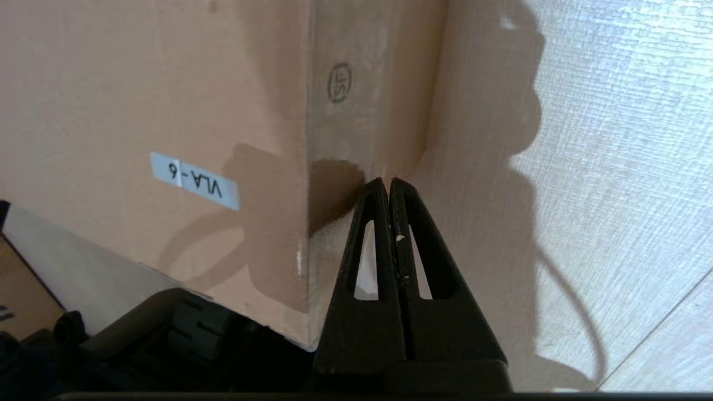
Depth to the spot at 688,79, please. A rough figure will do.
About 17 cm.

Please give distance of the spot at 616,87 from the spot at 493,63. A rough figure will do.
About 6 cm.

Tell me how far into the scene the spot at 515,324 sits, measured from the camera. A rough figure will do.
About 30 cm.

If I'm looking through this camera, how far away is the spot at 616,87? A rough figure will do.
About 18 cm.

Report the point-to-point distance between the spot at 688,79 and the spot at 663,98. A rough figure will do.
About 1 cm.

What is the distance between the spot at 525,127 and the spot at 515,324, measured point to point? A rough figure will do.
About 17 cm.

